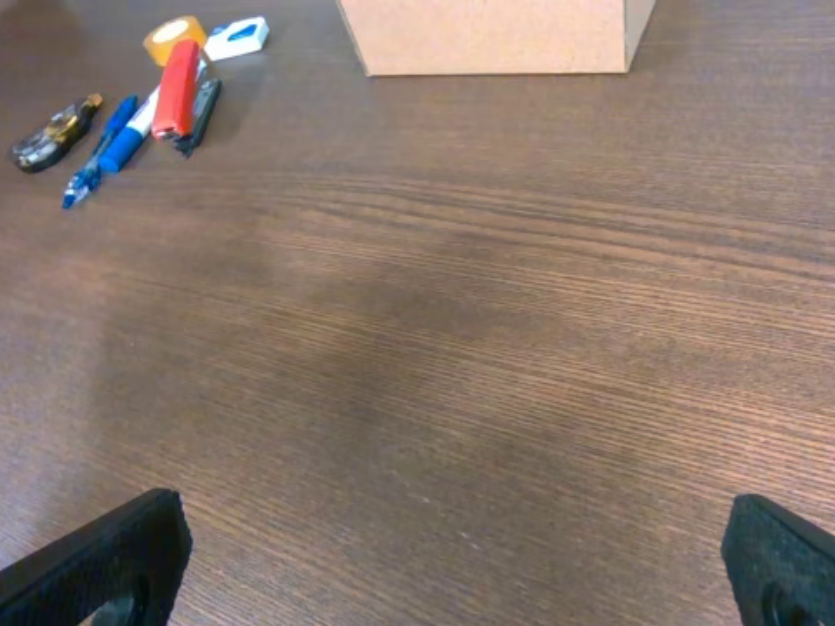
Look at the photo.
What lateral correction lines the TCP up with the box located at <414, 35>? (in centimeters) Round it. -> 3cm left.
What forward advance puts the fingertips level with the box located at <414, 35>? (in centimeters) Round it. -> About 35cm.
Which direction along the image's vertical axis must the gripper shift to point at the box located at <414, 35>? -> Up.
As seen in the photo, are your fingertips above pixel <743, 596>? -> Yes.
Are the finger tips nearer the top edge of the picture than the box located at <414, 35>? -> No.
